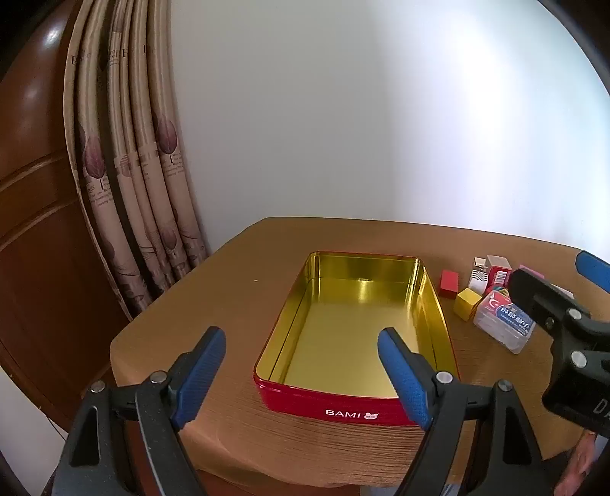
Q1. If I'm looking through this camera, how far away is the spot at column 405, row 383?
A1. Close to 7.5 cm.

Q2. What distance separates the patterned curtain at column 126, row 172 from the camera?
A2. Its depth is about 54.2 cm.

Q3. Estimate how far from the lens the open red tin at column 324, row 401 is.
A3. Around 14.9 cm.

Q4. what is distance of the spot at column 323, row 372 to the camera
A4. The camera is 22.4 cm from the spot at column 323, row 372.

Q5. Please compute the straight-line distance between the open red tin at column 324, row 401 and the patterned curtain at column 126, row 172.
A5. 77.9 cm

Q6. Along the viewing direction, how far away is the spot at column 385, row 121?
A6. Roughly 48.0 cm.

